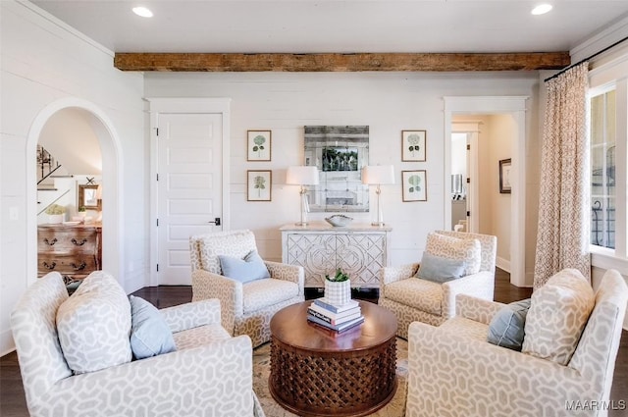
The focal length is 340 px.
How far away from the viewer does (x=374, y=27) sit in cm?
339

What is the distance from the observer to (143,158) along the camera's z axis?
456 cm

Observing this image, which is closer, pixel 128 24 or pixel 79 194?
pixel 128 24

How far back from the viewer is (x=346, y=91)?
4492mm

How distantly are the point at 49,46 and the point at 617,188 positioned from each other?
5497 millimetres

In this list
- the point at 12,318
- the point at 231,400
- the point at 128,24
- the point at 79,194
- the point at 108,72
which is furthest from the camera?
the point at 79,194

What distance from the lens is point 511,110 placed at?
444cm

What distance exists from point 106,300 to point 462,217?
7.03m

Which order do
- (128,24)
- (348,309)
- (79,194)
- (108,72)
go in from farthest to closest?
1. (79,194)
2. (108,72)
3. (128,24)
4. (348,309)

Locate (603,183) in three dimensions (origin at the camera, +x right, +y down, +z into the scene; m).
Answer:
(3.02, -0.26, 3.55)

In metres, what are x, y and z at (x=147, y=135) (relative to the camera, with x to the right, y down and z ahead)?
(-2.22, -0.97, 4.56)

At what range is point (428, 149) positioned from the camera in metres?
4.51

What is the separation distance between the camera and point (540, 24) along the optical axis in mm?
3309

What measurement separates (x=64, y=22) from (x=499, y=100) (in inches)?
195

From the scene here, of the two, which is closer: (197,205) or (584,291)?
(584,291)

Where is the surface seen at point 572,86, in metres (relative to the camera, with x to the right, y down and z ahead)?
(2.82, -1.33, 3.72)

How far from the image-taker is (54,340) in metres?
1.29

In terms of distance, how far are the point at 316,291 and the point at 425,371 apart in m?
2.71

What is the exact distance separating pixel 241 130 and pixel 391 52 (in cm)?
209

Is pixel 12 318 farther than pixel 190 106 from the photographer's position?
No

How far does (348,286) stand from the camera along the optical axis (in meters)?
2.20

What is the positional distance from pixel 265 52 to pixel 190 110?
4.21 feet

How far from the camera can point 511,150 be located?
4.79m
